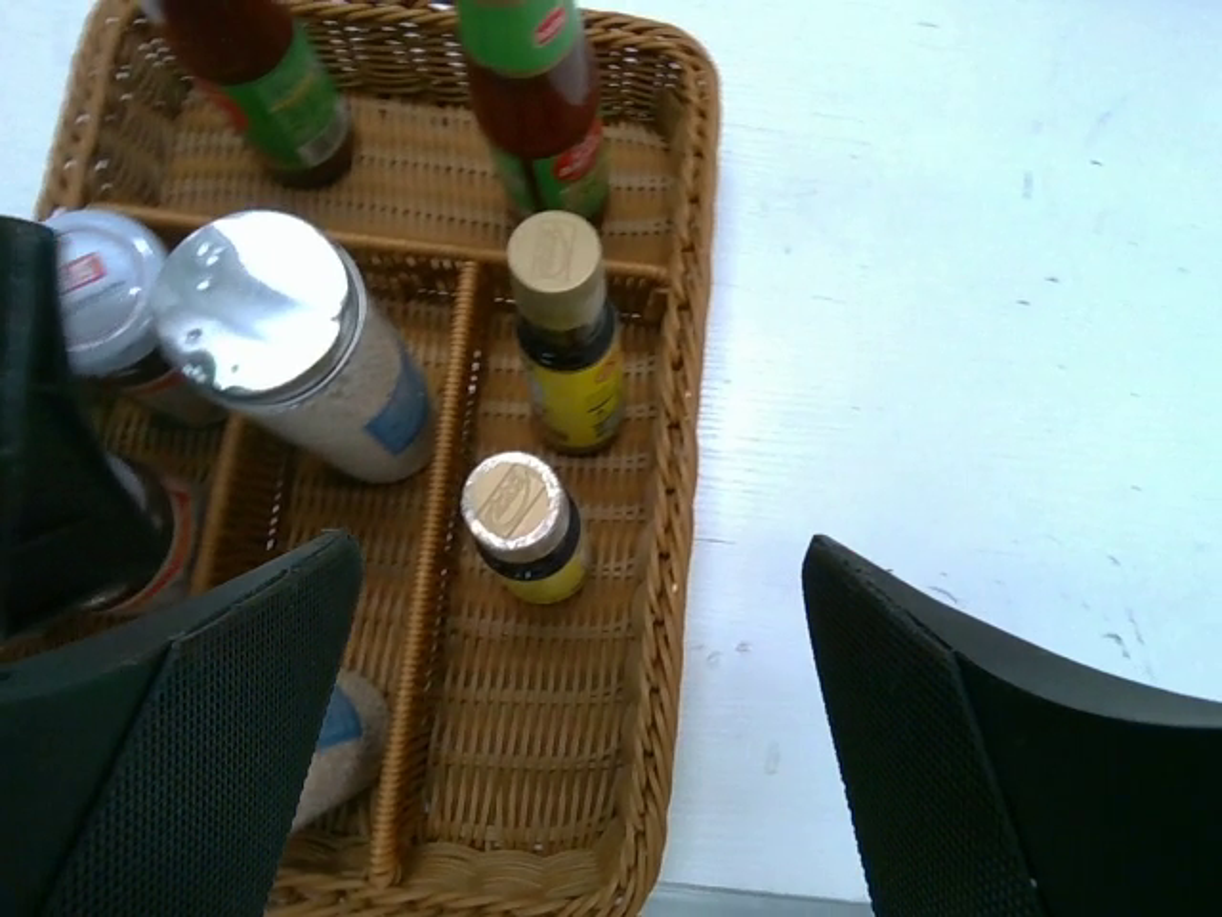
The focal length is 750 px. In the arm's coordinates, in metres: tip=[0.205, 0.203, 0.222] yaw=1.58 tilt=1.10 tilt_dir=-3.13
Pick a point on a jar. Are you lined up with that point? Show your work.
Jar: at (270, 323)
Going straight down, the gripper lands at: (598, 597)
Offset right in the picture: about -0.092 m
Offset up in the picture: about 0.071 m
Picture right, in the arm's axes = (cos(yaw), sin(yaw)) = (cos(1.58), sin(1.58)) = (-0.009, 1.000)
Picture up, in the arm's axes = (-sin(yaw), cos(yaw)) = (-1.000, -0.009)
Move = offset right * picture right + offset up * picture up = -0.092 * (-0.009, 1.000) + 0.071 * (-1.000, -0.009) = (-0.070, -0.093) m
Goal = tip + move = (0.205, 0.203) + (-0.070, -0.093) = (0.135, 0.110) m
Distance to move = sqrt((-0.070)^2 + (-0.093)^2) = 0.116 m
Lined up (within 0.02 m)? 0.116 >= 0.02, so no
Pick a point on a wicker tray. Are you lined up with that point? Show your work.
Wicker tray: at (520, 801)
Going straight down, the gripper lands at: (598, 597)
Offset right in the picture: about -0.033 m
Offset up in the picture: about -0.090 m
Picture right, in the arm's axes = (cos(yaw), sin(yaw)) = (cos(1.58), sin(1.58)) = (-0.009, 1.000)
Picture up, in the arm's axes = (-sin(yaw), cos(yaw)) = (-1.000, -0.009)
Move = offset right * picture right + offset up * picture up = -0.033 * (-0.009, 1.000) + (-0.090) * (-1.000, -0.009) = (0.090, -0.032) m
Goal = tip + move = (0.205, 0.203) + (0.090, -0.032) = (0.295, 0.171) m
Distance to move = sqrt(0.090^2 + (-0.032)^2) = 0.096 m
Lined up (within 0.02 m)? 0.096 >= 0.02, so no
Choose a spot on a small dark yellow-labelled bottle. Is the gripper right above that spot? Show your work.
Small dark yellow-labelled bottle: at (520, 514)
Going straight down, the gripper lands at: (598, 597)
Offset right in the picture: about -0.018 m
Offset up in the picture: about 0.015 m
Picture right, in the arm's axes = (cos(yaw), sin(yaw)) = (cos(1.58), sin(1.58)) = (-0.009, 1.000)
Picture up, in the arm's axes = (-sin(yaw), cos(yaw)) = (-1.000, -0.009)
Move = offset right * picture right + offset up * picture up = -0.018 * (-0.009, 1.000) + 0.015 * (-1.000, -0.009) = (-0.015, -0.018) m
Goal = tip + move = (0.205, 0.203) + (-0.015, -0.018) = (0.190, 0.185) m
Distance to move = sqrt((-0.015)^2 + (-0.018)^2) = 0.023 m
Lined up (within 0.02 m)? 0.023 >= 0.02, so no
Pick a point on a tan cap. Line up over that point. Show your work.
Tan cap: at (558, 276)
Going straight down, the gripper lands at: (598, 597)
Offset right in the picture: about -0.009 m
Offset up in the picture: about 0.086 m
Picture right, in the arm's axes = (cos(yaw), sin(yaw)) = (cos(1.58), sin(1.58)) = (-0.009, 1.000)
Picture up, in the arm's axes = (-sin(yaw), cos(yaw)) = (-1.000, -0.009)
Move = offset right * picture right + offset up * picture up = -0.009 * (-0.009, 1.000) + 0.086 * (-1.000, -0.009) = (-0.086, -0.010) m
Goal = tip + move = (0.205, 0.203) + (-0.086, -0.010) = (0.119, 0.193) m
Distance to move = sqrt((-0.086)^2 + (-0.010)^2) = 0.087 m
Lined up already (within 0.02 m)? 0.087 >= 0.02, so no
